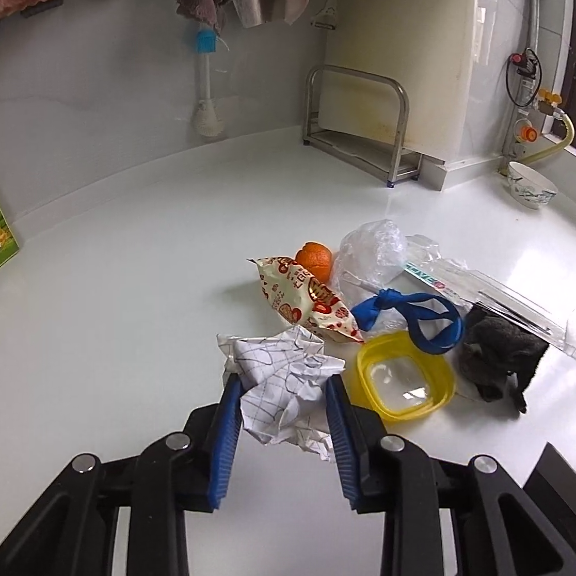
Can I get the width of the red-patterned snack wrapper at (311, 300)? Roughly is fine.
4 centimeters.

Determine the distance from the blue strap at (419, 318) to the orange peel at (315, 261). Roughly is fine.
10 centimeters.

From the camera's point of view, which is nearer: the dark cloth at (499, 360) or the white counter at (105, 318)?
The dark cloth.

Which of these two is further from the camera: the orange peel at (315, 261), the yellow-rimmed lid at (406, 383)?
The orange peel.

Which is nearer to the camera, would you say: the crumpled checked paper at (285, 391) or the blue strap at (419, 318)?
The crumpled checked paper.

